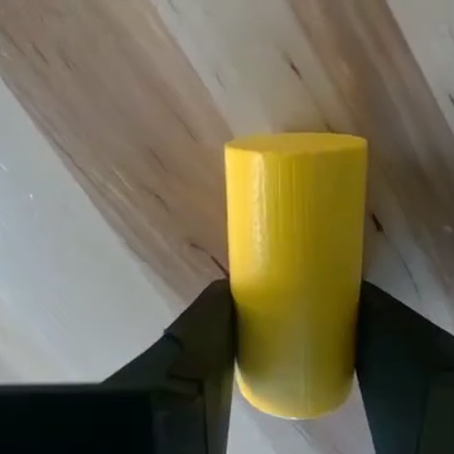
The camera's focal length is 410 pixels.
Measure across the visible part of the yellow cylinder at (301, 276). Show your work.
Actual span ~ 2.8 cm
Edge pixels: (230, 276), (361, 276)
Apparent span = 361 - 230 = 131 px
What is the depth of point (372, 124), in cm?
9.4
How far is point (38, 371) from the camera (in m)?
0.129
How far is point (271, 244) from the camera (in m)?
0.080
